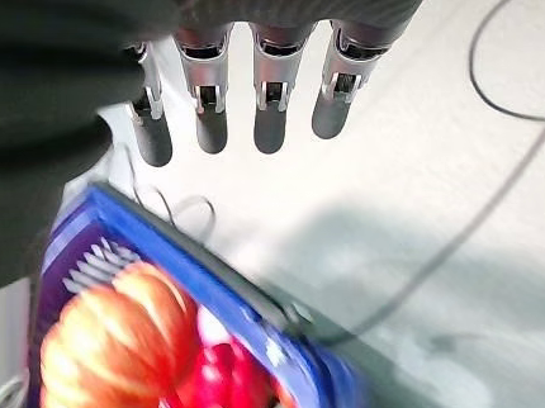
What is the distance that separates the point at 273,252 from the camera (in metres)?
0.74

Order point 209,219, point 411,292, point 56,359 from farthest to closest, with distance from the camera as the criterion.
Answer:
1. point 209,219
2. point 411,292
3. point 56,359

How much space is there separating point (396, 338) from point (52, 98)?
0.59 m

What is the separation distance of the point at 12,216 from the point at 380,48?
0.378 ft

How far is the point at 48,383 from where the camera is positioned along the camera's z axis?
0.38 meters

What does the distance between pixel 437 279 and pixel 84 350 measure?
46.0cm

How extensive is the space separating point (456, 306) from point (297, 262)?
259 millimetres

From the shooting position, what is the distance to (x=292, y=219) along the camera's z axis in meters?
0.74

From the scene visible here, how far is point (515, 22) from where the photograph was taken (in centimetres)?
65.6

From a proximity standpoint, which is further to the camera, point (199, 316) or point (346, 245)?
point (346, 245)

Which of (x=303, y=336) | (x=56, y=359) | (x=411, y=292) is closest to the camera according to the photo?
(x=303, y=336)

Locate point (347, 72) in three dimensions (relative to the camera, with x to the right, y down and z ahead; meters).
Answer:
(0.026, -0.045, 0.146)

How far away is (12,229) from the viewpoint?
53 mm

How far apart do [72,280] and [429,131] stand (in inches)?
22.20

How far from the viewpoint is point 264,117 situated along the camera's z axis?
7.15 inches

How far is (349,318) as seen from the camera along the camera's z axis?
0.61 metres

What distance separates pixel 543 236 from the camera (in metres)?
0.53

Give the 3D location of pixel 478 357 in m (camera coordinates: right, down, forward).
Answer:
(0.254, 0.192, 0.505)

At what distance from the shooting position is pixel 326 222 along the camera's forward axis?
0.70 metres

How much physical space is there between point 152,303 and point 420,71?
1.880 ft

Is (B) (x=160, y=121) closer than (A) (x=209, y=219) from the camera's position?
Yes

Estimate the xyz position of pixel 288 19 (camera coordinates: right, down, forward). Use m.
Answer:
(0.003, -0.039, 0.091)

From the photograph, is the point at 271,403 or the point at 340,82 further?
the point at 271,403
